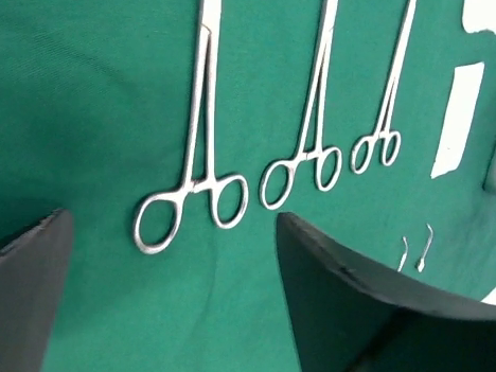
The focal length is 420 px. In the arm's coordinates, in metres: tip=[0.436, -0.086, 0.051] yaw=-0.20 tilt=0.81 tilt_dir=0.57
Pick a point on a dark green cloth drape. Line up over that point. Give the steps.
Dark green cloth drape: pixel (12, 71)
Going straight down, the gripper lands at: (132, 191)
Gap right in the picture ~ -0.042 m
Gap up in the picture ~ 0.053 m
Picture right, in the arm's axes = (cos(yaw), sin(yaw)) = (cos(-0.20), sin(-0.20)) = (0.980, -0.199)
Picture up, in the arm's axes = (-sin(yaw), cos(yaw)) = (0.199, 0.980)
Move = gap right * picture right + gap up * picture up = -0.042 * (0.980, -0.199) + 0.053 * (0.199, 0.980) = (-0.031, 0.060) m
New position = tip + move = (0.436, -0.086) + (-0.031, 0.060) = (0.405, -0.026) m
Length of the move = sqrt((-0.031)**2 + 0.060**2) = 0.068 m
Lined up to begin with (within 0.02 m)? 0.068 >= 0.02, so no
